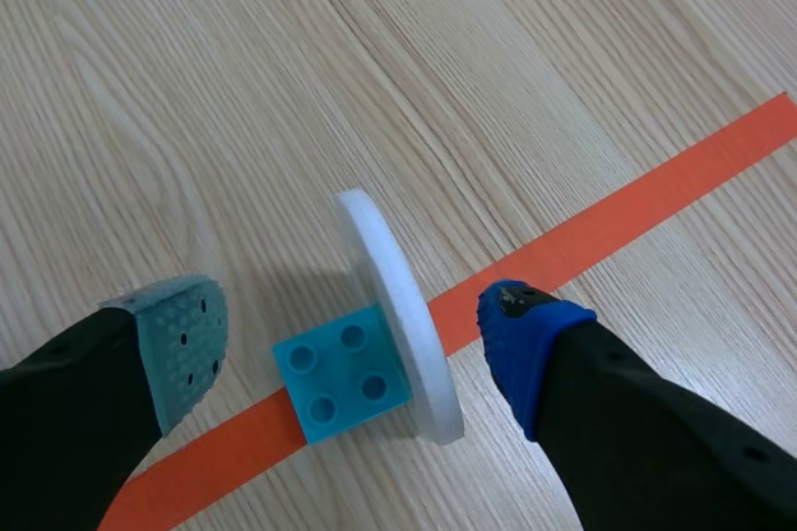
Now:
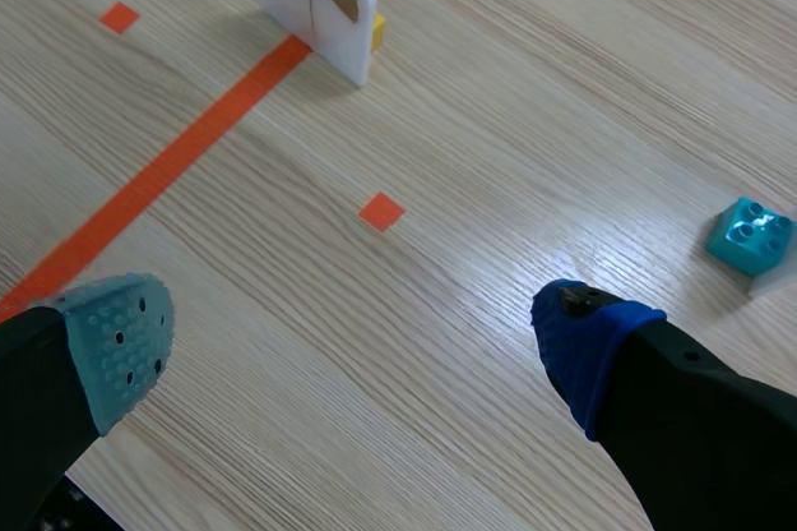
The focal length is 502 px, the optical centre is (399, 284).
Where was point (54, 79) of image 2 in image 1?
out of view
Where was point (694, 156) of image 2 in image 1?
out of view
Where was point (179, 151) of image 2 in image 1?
out of view
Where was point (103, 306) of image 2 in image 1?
on the gripper
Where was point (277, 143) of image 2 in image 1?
out of view
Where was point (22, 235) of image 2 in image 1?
out of view
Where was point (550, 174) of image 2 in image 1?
out of view
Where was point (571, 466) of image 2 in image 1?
out of view
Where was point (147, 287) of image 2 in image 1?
on the gripper
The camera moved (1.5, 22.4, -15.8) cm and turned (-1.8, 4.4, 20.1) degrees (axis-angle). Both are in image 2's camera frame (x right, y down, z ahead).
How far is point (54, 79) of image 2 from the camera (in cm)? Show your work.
Same point in image 1: out of view, so can't triangulate
Estimated depth ≈ 30.5 cm
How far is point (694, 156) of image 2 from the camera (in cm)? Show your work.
Same point in image 1: out of view, so can't triangulate
Estimated depth ≈ 32.7 cm
